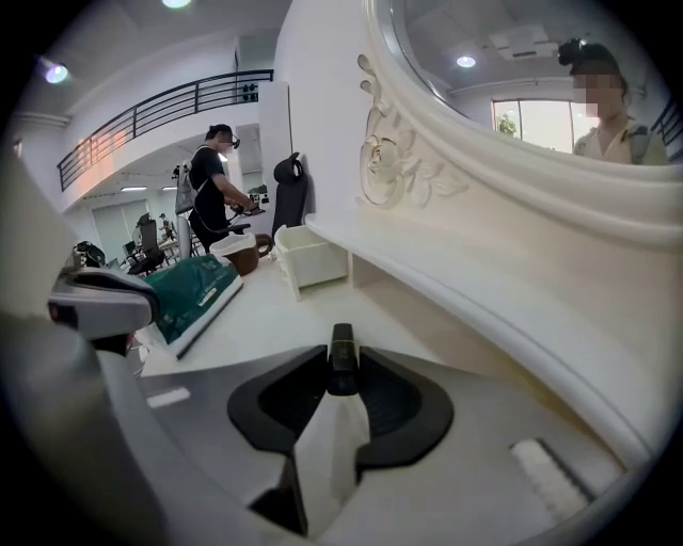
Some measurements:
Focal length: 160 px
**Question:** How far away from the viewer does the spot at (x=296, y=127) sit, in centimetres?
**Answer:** 87.9 centimetres, roughly.

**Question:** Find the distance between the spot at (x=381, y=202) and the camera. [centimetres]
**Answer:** Looks like 27.4 centimetres.

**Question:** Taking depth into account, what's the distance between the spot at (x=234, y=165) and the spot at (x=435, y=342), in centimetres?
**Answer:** About 382.2 centimetres, straight-line.

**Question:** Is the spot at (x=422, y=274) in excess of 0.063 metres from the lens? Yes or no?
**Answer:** Yes

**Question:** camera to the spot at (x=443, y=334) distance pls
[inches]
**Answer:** The camera is 5.9 inches from the spot at (x=443, y=334).

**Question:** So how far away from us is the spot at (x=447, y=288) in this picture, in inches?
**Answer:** It's roughly 3.3 inches from the lens.

